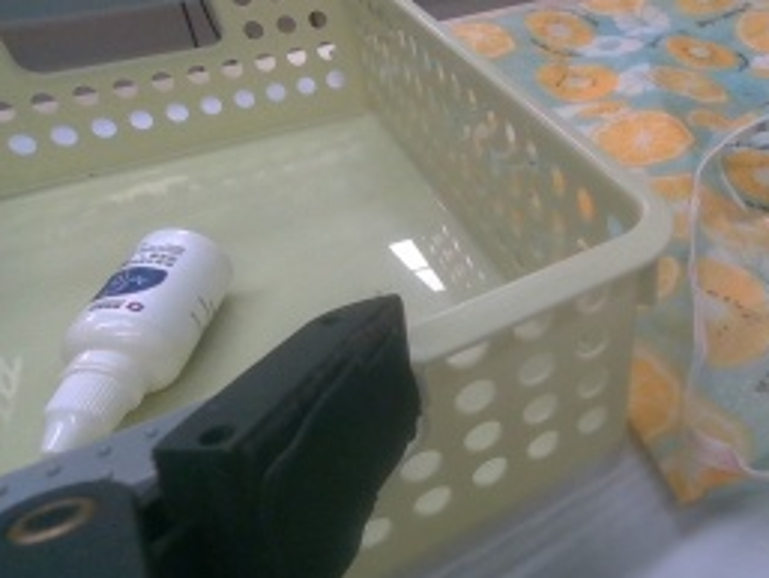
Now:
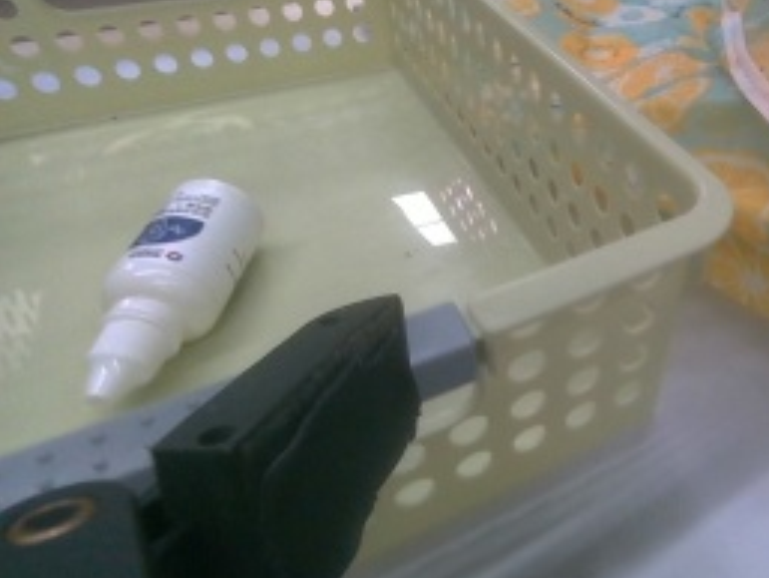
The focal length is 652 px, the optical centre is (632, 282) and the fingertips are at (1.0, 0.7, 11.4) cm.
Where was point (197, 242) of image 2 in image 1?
[159, 292]
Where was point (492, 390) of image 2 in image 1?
[440, 423]
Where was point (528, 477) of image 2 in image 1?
[492, 513]
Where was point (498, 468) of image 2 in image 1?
[459, 504]
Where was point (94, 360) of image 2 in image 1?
[50, 416]
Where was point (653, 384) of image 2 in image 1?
[618, 411]
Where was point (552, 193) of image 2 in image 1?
[514, 223]
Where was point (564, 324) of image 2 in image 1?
[510, 351]
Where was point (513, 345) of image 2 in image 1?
[456, 375]
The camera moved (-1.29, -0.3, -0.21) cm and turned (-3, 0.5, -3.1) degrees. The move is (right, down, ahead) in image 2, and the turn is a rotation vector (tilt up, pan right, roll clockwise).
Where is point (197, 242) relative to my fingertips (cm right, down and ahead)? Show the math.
Match in image 1: (159, 292)
Lens distortion: small
With the camera's turn undone = (159, 292) rotated by (3, -0.5, 3.1) degrees = (151, 232)
Parallax in x = 151 - 197 = -46 px
Pixels from centre = 151 - 632 = -481 px
Depth = (focal length · move right - pixels from centre · move ahead) / parallax = (652 · (-1.29) - (-481) · (-0.21)) / (-46) = (-841.08 - 101.01) / (-46) = -942.09 / (-46) = 20.5 cm
Right of the camera = (x - centre x) · depth / focal length = (197 - 632) · 20.5 / 652 = -13.7 cm
Down from the camera = (y - centre y) · depth / focal length = (242 - 282) · 20.5 / 652 = -1.3 cm
From the fingertips = (right, down, depth) - fingertips = (-13.7, -1.3, 20.5) - (1.0, 0.7, 11.4) = (-14.7, -2.0, 9.1) cm
Between the fingers? no
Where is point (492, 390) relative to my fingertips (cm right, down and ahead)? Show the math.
Match in image 1: (440, 423)
Lens distortion: small
With the camera's turn undone = (440, 423) rotated by (3, -0.5, 3.1) degrees = (429, 377)
Parallax in x = 429 - 492 = -63 px
Pixels from centre = 429 - 632 = -203 px
Depth = (focal length · move right - pixels from centre · move ahead) / parallax = (652 · (-1.29) - (-203) · (-0.21)) / (-63) = (-841.08 - 42.63) / (-63) = -883.71 / (-63) = 14.0 cm
Right of the camera = (x - centre x) · depth / focal length = (492 - 632) · 14.0 / 652 = -3.0 cm
Down from the camera = (y - centre y) · depth / focal length = (390 - 282) · 14.0 / 652 = 2.3 cm
From the fingertips = (right, down, depth) - fingertips = (-3.0, 2.3, 14.0) - (1.0, 0.7, 11.4) = (-4.0, 1.6, 2.6) cm
Between the fingers? no
